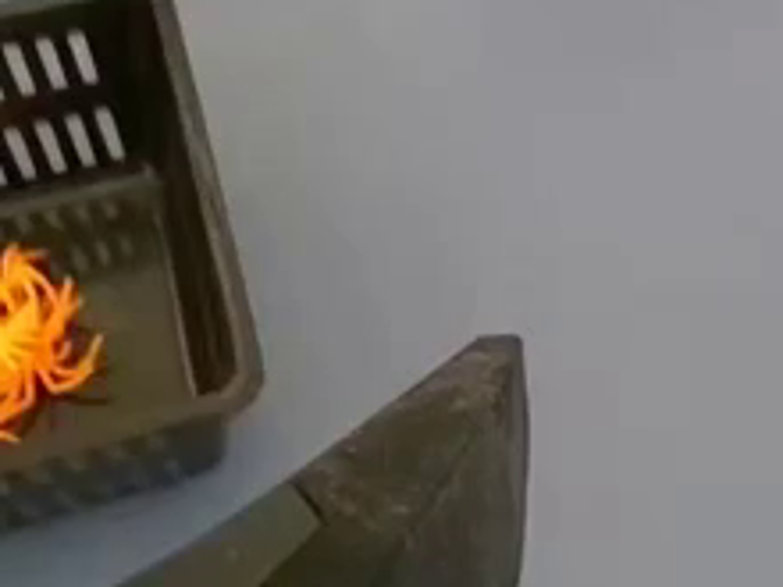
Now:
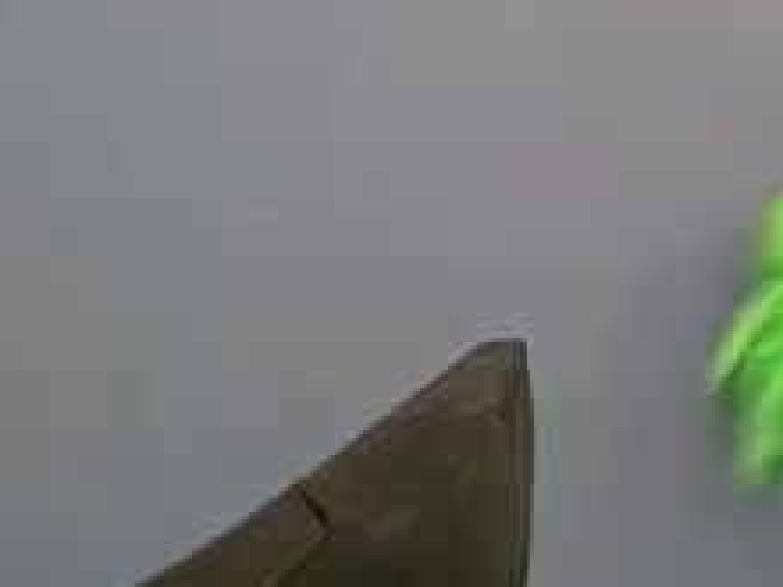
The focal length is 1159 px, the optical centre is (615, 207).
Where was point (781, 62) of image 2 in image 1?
out of view
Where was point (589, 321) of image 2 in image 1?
[685, 87]
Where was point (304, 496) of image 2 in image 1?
on the gripper
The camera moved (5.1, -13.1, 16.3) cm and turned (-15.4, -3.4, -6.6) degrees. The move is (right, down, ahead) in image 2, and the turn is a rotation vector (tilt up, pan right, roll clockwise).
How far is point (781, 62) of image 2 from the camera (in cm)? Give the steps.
In image 1: out of view, so can't triangulate
Depth ≈ 16.0 cm
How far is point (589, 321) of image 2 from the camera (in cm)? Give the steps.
In image 1: (685, 87)
Lens distortion: small
Corrected for the turn = (685, 87) rotated by (15.4, 3.4, 6.6) degrees = (795, -232)
Disparity in y = -232 − 321 = -553 px
Pixels from centre = -232 − 207 = -439 px
Depth = (focal length × move down − pixels from centre × move ahead) ÷ disparity = (1159 × (-13.1) − (-439) × 16.3) ÷ (-553) = (-15182.9 − (-7155.7)) ÷ (-553) = -8027.2 ÷ (-553) = 14.5 cm
